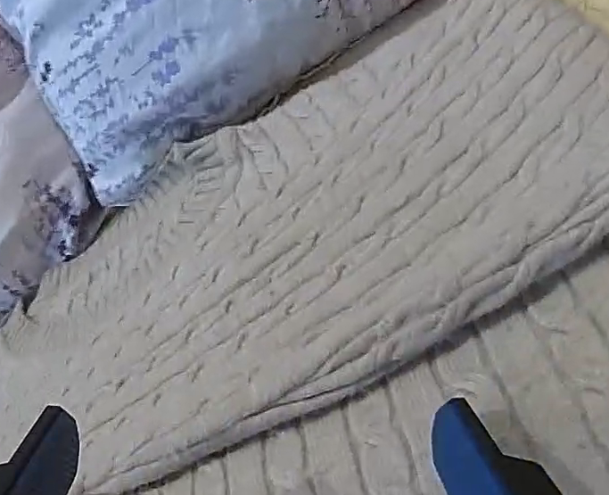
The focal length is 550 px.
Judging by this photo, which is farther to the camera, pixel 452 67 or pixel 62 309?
pixel 62 309

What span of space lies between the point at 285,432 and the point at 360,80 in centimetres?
16.3

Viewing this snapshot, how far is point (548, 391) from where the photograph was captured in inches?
4.48

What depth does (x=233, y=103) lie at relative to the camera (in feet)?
0.94

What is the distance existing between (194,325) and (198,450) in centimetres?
5.8

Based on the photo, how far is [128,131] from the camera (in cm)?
28.9

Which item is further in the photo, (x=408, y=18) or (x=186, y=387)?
(x=408, y=18)

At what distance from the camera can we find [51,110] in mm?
327

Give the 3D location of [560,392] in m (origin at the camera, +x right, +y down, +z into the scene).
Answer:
(0.058, 0.032, 0.112)

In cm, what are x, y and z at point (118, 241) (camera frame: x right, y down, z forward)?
(-11.3, -0.4, 32.1)

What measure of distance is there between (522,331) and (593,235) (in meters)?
0.03

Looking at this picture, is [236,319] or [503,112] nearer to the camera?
[503,112]

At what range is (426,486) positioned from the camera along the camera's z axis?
11.8cm

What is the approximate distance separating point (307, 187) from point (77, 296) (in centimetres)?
16.9

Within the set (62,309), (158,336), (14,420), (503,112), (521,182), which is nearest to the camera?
(521,182)

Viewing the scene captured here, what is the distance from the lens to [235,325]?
19.8 centimetres

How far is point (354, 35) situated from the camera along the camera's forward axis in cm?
27.4

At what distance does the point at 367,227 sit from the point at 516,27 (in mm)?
94

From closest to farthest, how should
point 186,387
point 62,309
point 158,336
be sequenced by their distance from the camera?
1. point 186,387
2. point 158,336
3. point 62,309

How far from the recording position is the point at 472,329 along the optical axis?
0.14 m

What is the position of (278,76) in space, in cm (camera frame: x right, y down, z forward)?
(-1.3, -9.0, 28.0)

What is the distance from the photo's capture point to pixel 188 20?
0.26m

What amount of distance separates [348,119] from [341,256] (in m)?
0.07
